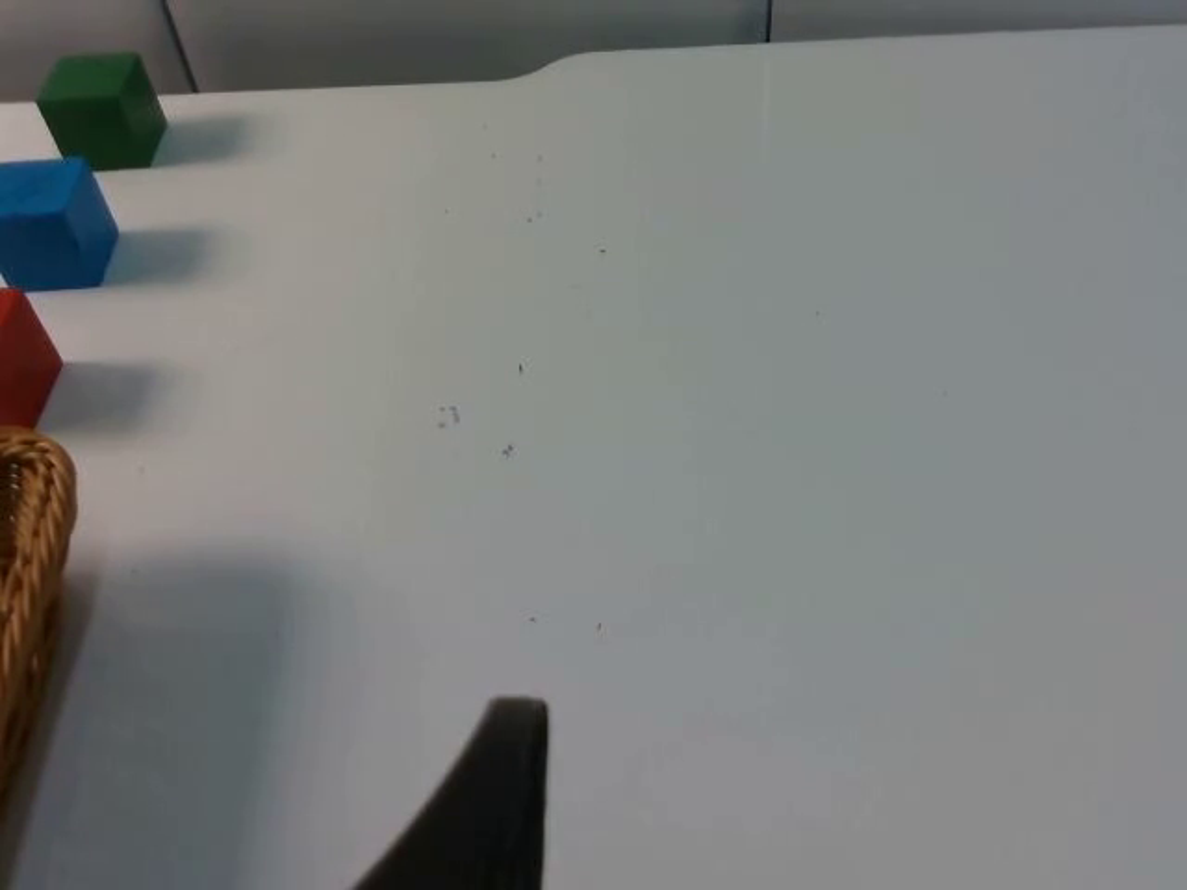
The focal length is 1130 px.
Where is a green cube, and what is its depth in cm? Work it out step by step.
Position in the image: (99, 108)
Opposite edges: (42, 115), (162, 108)
Size in the image = √((162 - 42)² + (115 - 108)²) = 120 px
True size ≈ 7.1 cm
Depth = focal length × true size / size in the image = 1130 × 7.1 / 120 = 66.9 cm
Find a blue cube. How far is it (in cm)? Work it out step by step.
Position in the image: (52, 223)
Opposite edges: (59, 160), (59, 290)
Size in the image = 290 - 160 = 130 px
True size ≈ 6.9 cm
Depth = focal length × true size / size in the image = 1130 × 6.9 / 130 = 60.0 cm
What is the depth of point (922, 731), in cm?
41.6
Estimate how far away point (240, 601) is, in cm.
47.5
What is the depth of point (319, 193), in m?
0.667
